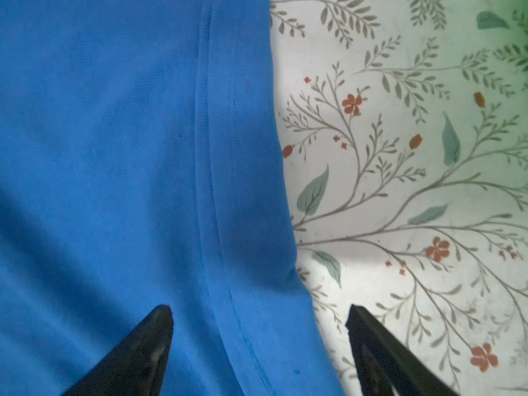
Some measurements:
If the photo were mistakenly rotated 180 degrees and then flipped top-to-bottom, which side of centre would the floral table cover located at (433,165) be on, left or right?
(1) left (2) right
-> (1) left
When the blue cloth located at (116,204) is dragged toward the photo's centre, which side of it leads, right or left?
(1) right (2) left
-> (1) right
